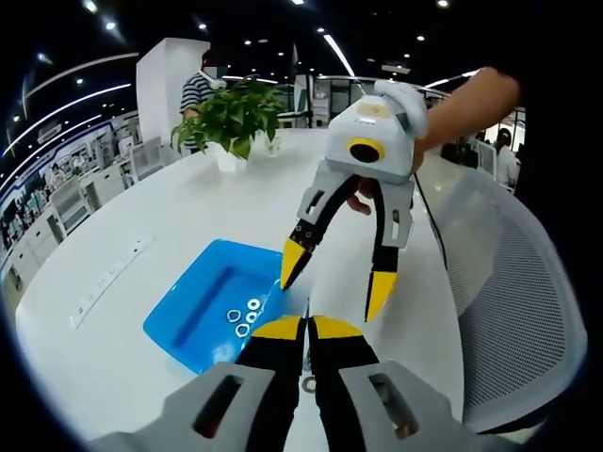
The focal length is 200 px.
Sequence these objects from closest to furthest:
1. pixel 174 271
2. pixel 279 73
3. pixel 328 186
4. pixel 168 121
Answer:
pixel 328 186 < pixel 174 271 < pixel 168 121 < pixel 279 73

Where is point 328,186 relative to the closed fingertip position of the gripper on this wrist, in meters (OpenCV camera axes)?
(0.018, -0.097, 0.072)

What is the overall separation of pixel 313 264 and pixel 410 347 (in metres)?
0.18

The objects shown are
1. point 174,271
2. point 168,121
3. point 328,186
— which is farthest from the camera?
point 168,121

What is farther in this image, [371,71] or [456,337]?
[371,71]

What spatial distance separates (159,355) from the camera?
0.511 ft

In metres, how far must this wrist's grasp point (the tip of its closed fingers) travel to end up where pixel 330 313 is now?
0.12

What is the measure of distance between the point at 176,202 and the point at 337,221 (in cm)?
45.4

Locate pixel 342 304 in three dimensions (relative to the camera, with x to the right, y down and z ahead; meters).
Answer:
(0.046, 0.099, 0.236)

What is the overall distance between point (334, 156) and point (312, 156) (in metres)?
0.69

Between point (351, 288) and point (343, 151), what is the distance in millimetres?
185

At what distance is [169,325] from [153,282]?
0.409 ft

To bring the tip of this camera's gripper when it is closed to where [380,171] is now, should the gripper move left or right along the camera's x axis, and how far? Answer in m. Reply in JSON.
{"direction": "right", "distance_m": 0.059}

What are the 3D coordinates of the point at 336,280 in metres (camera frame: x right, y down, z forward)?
(0.043, 0.075, 0.271)

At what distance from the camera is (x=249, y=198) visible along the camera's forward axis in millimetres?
487

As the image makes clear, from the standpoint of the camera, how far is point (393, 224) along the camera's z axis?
0.16 m

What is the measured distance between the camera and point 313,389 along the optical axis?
148mm

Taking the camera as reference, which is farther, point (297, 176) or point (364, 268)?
point (297, 176)

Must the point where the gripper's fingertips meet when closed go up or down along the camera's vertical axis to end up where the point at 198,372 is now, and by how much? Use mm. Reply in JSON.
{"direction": "down", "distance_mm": 63}

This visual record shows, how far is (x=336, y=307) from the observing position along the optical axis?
234 mm

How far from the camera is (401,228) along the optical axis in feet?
0.53

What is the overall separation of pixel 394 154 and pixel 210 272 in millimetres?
261

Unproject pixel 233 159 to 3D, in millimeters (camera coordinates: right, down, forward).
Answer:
(-253, -234, 636)

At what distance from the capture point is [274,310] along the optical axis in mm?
202

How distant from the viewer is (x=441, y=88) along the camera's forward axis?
382.2 cm

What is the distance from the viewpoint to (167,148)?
2162mm
